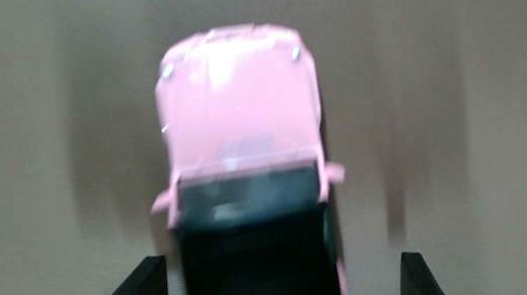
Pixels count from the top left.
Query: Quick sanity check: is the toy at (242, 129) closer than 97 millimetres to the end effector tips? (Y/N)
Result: Y
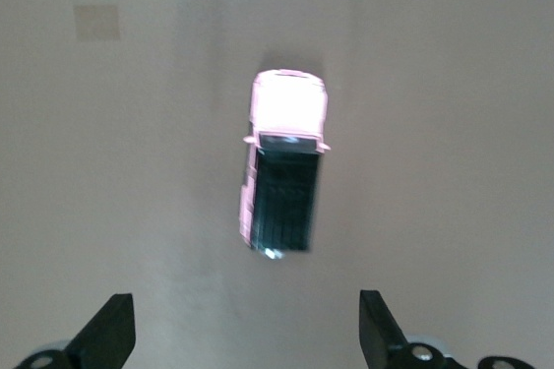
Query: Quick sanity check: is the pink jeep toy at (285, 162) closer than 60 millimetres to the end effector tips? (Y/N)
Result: N
